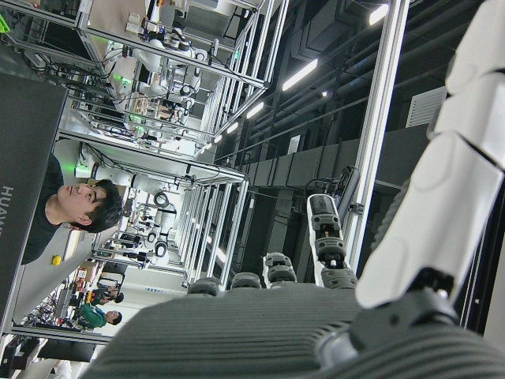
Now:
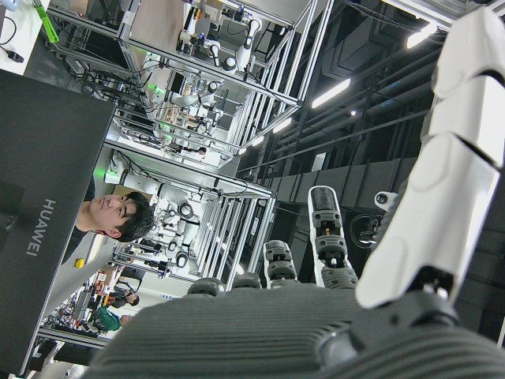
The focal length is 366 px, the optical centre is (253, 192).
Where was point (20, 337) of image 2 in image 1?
out of view
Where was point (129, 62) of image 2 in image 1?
[91, 52]
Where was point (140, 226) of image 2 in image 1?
[110, 211]
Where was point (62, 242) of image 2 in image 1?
[24, 230]
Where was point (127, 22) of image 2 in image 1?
[84, 11]
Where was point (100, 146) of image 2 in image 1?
[55, 131]
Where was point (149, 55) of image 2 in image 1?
[111, 44]
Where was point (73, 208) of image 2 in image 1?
[32, 194]
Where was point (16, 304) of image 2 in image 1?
out of view
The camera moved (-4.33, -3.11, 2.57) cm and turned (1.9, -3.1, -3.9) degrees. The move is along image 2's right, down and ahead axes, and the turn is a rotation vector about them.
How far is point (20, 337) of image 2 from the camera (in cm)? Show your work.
Match in image 1: out of view, so can't triangulate
Depth by eye ≈ 66.9 cm
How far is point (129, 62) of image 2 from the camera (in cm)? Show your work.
Match in image 1: (91, 52)
Lens distortion: small
Corrected for the turn = (91, 52) rotated by (-1.9, 3.1, 3.9) degrees = (125, 59)
Shift in x = 125 − 129 = -4 px, too small to triangulate
Depth by eye ≈ 255.6 cm
